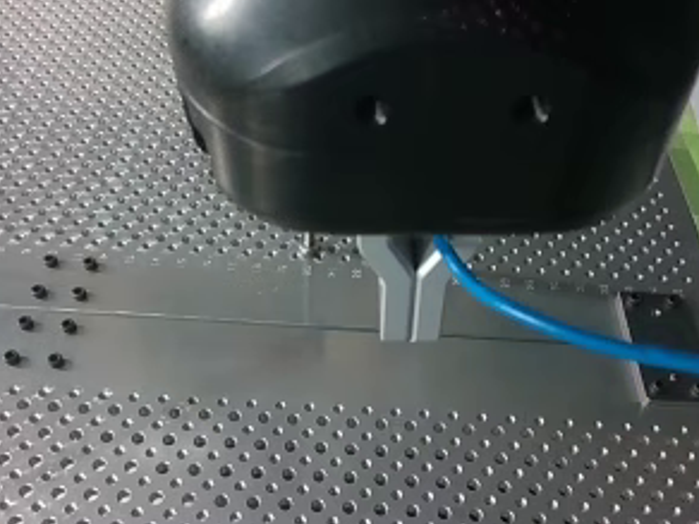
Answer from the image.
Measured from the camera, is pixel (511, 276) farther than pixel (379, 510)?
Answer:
Yes.
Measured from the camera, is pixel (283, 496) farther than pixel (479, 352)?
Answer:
No.
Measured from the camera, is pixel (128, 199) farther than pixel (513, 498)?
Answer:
Yes.
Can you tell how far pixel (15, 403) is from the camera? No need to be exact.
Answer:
486 mm.
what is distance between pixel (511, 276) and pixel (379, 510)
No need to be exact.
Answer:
225 mm.
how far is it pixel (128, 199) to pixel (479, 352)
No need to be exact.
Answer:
319 mm.
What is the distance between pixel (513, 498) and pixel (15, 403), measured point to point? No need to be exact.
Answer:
334 mm.
